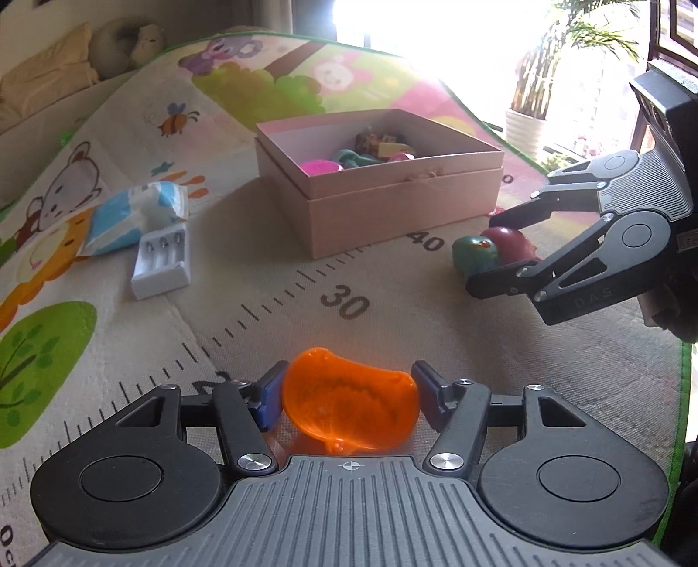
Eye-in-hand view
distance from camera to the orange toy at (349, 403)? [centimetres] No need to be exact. 12 cm
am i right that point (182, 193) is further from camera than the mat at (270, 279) Yep
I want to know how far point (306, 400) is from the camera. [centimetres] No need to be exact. 12 cm
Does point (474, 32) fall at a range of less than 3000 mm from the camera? Yep
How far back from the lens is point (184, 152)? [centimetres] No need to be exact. 47 cm
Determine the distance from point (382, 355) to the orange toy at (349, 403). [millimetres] 66 mm
